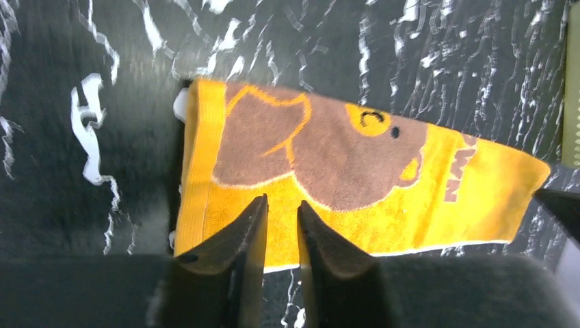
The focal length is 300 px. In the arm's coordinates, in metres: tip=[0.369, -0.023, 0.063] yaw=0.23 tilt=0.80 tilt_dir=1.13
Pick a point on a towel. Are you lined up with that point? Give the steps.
Towel: pixel (416, 187)
Spot straight below the gripper: (243, 180)
Offset right in the image ~ 0.178 m
Offset up in the image ~ -0.040 m
Image right, in the arm's axes = (cos(yaw), sin(yaw)) = (cos(0.23), sin(0.23)) = (0.974, 0.228)
Image up, in the arm's axes = (-sin(yaw), cos(yaw)) = (-0.228, 0.974)
Move = offset right * image right + offset up * image up = 0.178 * (0.974, 0.228) + (-0.040) * (-0.228, 0.974) = (0.182, 0.002) m
New position = tip + move = (0.369, -0.023) + (0.182, 0.002) = (0.551, -0.021) m
Length of the move = sqrt(0.182**2 + 0.002**2) = 0.182 m
Lined up (within 0.02 m)? 0.182 >= 0.02, so no
